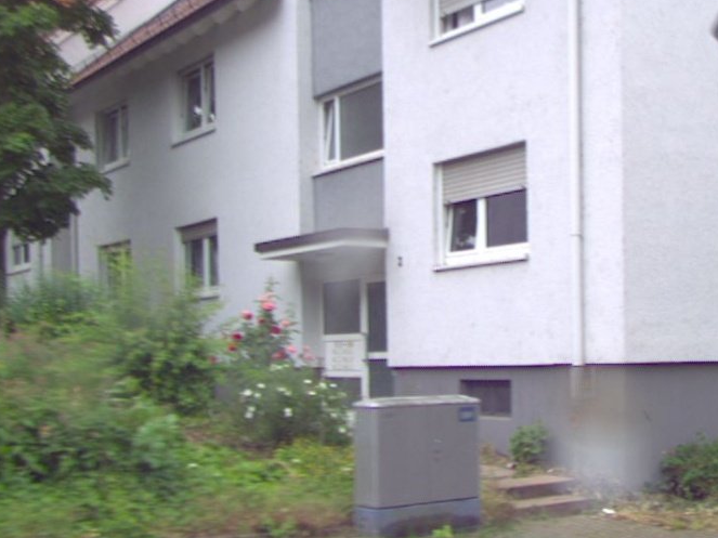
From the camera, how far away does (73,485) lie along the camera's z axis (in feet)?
26.8

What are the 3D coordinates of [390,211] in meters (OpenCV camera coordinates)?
(0.44, -0.71, 14.31)

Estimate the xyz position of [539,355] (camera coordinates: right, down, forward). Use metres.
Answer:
(2.03, 0.93, 11.87)

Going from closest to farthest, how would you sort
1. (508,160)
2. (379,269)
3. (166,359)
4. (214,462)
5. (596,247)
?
1. (214,462)
2. (166,359)
3. (596,247)
4. (508,160)
5. (379,269)

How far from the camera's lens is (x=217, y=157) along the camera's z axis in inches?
729

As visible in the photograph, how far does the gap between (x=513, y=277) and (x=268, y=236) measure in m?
5.73

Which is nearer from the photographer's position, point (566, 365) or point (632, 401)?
point (632, 401)

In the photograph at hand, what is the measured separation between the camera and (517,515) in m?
9.73

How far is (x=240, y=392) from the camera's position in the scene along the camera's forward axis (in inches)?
431

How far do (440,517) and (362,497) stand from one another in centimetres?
70

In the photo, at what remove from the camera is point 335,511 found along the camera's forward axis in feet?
28.8

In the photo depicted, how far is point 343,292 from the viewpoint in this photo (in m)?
15.9

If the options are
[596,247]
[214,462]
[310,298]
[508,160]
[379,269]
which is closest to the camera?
[214,462]

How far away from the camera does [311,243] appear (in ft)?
48.1

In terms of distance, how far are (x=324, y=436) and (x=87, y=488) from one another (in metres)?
3.41

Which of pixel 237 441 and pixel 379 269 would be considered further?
pixel 379 269

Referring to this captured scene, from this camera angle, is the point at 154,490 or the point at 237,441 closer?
the point at 154,490

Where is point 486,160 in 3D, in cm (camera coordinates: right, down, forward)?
(155, -124, 1292)

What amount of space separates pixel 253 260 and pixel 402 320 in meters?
4.08

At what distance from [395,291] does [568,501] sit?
4610 mm

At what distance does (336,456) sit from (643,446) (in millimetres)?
3399

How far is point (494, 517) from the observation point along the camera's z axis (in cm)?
946

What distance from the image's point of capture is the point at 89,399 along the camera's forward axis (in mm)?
9004
